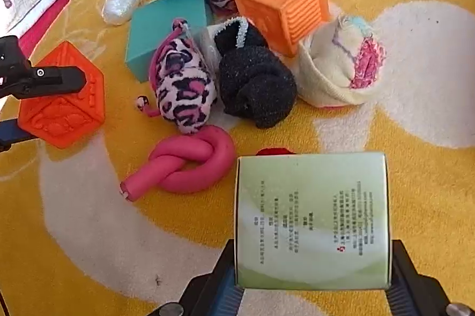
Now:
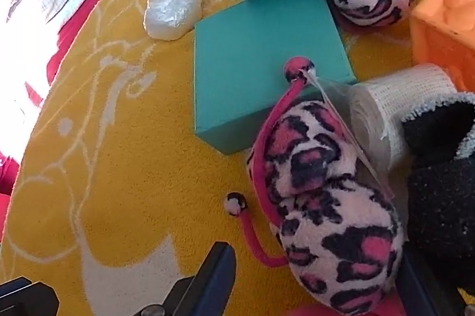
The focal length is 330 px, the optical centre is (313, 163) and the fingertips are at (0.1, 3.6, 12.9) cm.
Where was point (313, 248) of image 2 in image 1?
[167, 87]
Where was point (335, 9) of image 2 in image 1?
out of view
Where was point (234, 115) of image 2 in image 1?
[145, 51]
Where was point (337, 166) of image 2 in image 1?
[189, 63]
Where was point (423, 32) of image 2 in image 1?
[240, 1]
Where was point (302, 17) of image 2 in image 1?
[189, 4]
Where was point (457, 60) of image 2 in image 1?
[256, 12]
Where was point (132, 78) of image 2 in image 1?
[90, 50]
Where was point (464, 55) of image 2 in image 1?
[256, 7]
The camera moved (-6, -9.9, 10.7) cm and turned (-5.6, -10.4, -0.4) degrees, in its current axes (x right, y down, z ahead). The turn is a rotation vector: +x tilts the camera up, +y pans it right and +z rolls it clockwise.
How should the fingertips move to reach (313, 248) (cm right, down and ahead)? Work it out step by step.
In image 1: (167, 87)
Lens distortion: too large to triangulate
Depth ≈ 10.4 cm
Right of the camera = (x - centre x) * depth / focal length = (313 - 313) * 10.4 / 330 = 0.0 cm
Down from the camera = (y - centre y) * depth / focal length = (248 - 163) * 10.4 / 330 = 2.7 cm
Offset = (right, down, depth) - fingertips = (0.0, 2.7, 10.4) - (0.1, 3.6, 12.9) = (-0.1, -0.9, -2.5) cm
Between the fingers? maybe
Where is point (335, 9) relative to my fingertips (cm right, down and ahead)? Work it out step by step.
In image 1: out of view, so can't triangulate
Depth ≈ 18.2 cm
Right of the camera ≈ 1.4 cm
Down from the camera ≈ -9.2 cm
Offset = (right, down, depth) - fingertips = (1.4, -9.2, 18.2) - (0.1, 3.6, 12.9) = (1.3, -12.8, 5.3) cm
Between the fingers? no
